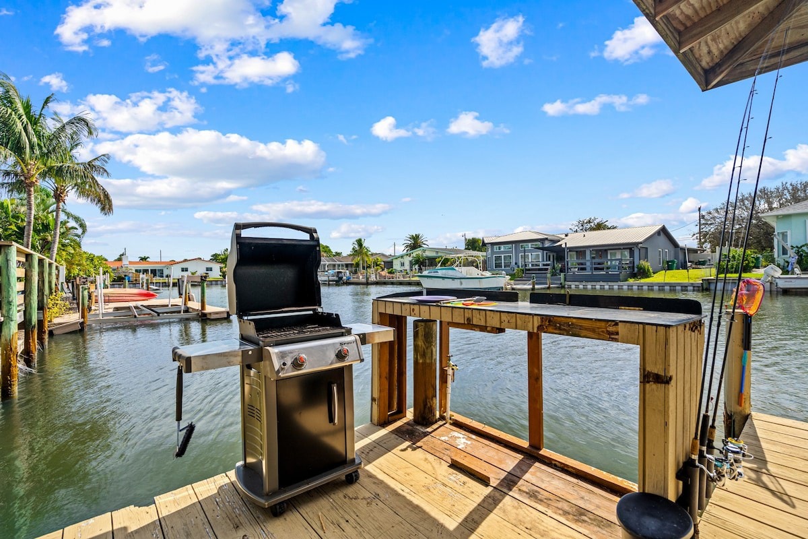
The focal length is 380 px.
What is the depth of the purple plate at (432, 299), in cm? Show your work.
Endpoints: (409, 298), (456, 298)
True span ≈ 39.4 cm
Span in pixels = 456 - 409 = 47 px
Distance from the camera = focal length · true span / span in pixels = 380 · 39.4 / 47 = 318.6 cm
